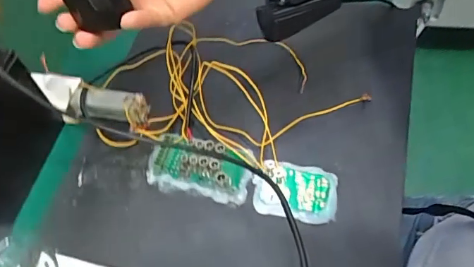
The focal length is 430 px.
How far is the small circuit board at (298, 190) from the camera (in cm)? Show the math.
Edges: (252, 182), (337, 195)
True size ≈ 7.3 cm
Apparent size = sqrt((337 - 252)^2 + (195 - 182)^2) = 86 px
Distance from the camera = focal length * true size / apparent size = 430 * 7.3 / 86 = 36.5 cm
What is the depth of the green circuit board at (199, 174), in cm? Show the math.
Edges: (149, 156), (251, 178)
True size ≈ 9.1 cm
Apparent size = sqrt((251 - 149)^2 + (178 - 156)^2) = 104 px
Distance from the camera = focal length * true size / apparent size = 430 * 9.1 / 104 = 37.6 cm
